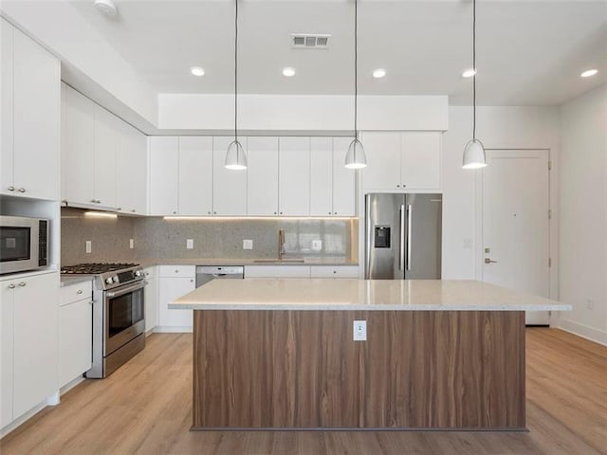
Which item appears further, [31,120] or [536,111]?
[536,111]

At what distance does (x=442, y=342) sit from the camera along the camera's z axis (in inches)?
80.9

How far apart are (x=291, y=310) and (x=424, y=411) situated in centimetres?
107

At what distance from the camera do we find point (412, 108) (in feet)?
12.8

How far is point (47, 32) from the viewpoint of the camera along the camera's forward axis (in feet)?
7.23

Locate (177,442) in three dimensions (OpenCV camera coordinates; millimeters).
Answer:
(-760, 1299, 1965)

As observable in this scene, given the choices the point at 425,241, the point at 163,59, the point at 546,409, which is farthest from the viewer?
the point at 425,241

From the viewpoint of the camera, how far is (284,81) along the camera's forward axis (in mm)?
3516

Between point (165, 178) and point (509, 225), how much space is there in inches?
181

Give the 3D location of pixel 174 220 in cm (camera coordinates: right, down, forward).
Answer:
(-183, -10, 458)

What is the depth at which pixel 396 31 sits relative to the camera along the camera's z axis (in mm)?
2652

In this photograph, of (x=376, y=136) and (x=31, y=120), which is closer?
(x=31, y=120)

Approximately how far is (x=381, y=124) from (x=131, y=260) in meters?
3.68

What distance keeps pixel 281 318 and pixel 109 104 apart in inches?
108

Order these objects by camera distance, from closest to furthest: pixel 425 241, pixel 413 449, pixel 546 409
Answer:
pixel 413 449
pixel 546 409
pixel 425 241

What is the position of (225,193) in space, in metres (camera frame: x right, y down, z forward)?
(-1.01, -0.44, 4.21)

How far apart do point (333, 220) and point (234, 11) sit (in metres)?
2.79

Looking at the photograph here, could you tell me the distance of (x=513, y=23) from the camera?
2.55m

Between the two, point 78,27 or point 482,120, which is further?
point 482,120

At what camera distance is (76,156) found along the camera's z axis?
113 inches

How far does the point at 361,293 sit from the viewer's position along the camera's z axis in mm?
2109

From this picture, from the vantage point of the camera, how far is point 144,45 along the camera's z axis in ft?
9.34

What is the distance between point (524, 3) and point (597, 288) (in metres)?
3.30
